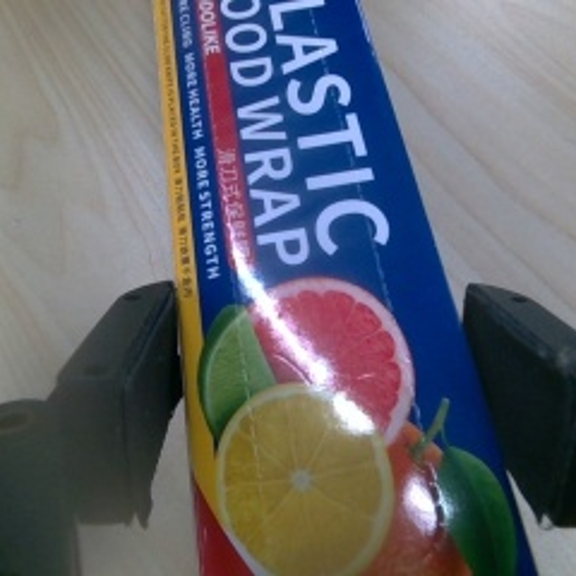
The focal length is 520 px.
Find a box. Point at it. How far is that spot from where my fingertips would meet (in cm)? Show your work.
Where the fingertips would meet: at (314, 318), depth ≈ 11.2 cm
Box: at (349, 478), depth ≈ 7.4 cm
Ahead = object depth − fingertip depth = 7.4 − 11.2 = -3.8 cm
Right of the fingertips ≈ 0.2 cm
Down from the fingertips ≈ 2.1 cm
Distance = √(ahead² + right² + down²) = √((-3.8)² + 0.2² + 2.1²) = 4.3 cm
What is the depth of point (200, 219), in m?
0.098
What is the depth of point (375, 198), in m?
0.094
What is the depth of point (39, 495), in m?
0.053
